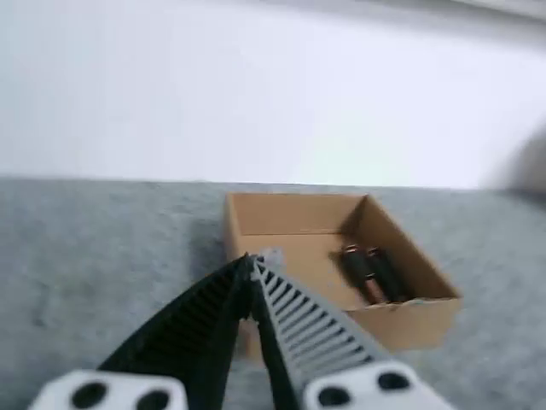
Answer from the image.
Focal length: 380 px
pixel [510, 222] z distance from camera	49 cm
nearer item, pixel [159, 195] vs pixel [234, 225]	Pixel [234, 225]
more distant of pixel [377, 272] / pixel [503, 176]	Pixel [503, 176]
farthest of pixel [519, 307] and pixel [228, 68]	Pixel [228, 68]
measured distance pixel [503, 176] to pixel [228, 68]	42 cm
